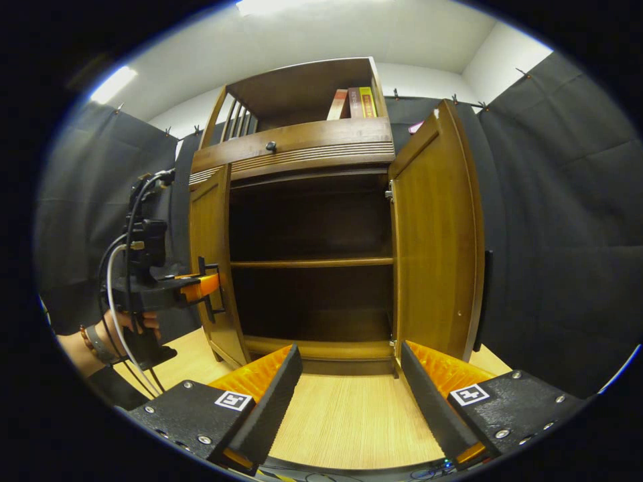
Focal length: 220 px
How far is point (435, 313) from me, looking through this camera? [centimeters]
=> Approximately 23.2 cm.
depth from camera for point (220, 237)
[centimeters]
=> Its depth is about 34.5 cm.
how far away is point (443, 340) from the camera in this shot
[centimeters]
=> 19.9 cm, roughly.
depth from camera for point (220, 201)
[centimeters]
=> Depth: 34.7 cm.
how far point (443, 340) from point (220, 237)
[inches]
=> About 14.9 in, straight-line.
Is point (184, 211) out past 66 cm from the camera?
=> Yes
